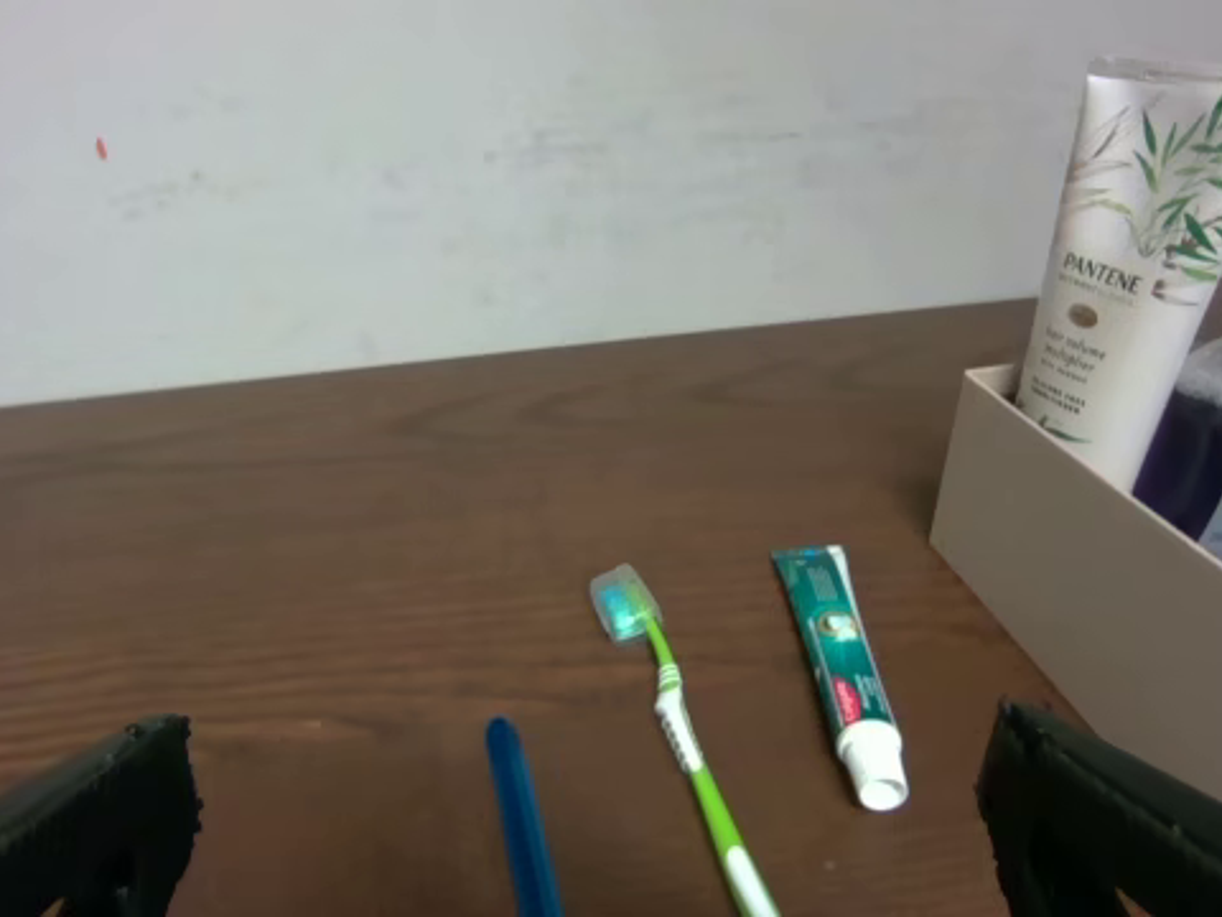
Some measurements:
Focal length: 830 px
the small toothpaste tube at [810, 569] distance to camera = 36.7 cm
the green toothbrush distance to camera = 36.3 cm
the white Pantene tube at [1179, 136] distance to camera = 26.1 cm
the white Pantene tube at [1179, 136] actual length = 12.8 cm
